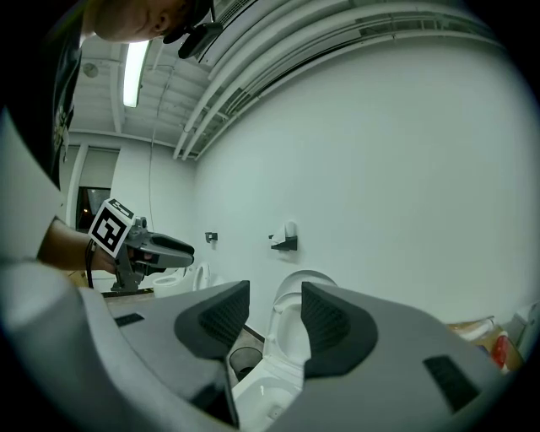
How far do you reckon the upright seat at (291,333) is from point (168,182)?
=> 2924 millimeters
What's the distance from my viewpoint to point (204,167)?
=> 2011 millimeters
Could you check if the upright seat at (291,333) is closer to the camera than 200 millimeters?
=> No
